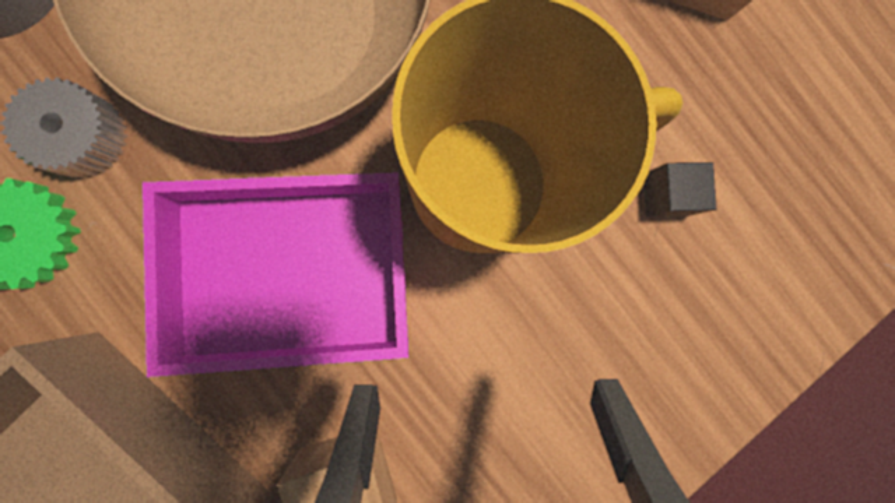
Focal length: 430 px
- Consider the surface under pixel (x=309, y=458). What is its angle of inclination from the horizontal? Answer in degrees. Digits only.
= 90
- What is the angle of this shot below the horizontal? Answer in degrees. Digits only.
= 84
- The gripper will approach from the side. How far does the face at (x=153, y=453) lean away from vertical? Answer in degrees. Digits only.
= 0
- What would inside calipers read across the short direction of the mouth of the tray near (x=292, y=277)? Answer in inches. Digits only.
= 2.7
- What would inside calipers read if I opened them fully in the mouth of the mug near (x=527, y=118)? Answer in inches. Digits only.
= 2.8
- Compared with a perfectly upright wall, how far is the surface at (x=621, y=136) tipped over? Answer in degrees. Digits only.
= 3
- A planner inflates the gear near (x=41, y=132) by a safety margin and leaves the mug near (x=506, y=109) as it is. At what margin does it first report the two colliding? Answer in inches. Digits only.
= 5.1
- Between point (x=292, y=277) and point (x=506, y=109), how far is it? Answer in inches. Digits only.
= 4.8
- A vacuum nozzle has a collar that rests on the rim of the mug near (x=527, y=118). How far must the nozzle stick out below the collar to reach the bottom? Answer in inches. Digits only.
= 3.4
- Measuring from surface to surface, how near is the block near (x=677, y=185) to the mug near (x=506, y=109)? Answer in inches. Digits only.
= 1.0
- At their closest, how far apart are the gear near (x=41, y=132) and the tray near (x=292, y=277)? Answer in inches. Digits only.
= 1.1
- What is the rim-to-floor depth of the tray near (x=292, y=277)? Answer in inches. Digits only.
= 0.8
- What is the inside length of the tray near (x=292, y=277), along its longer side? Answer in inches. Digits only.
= 3.7
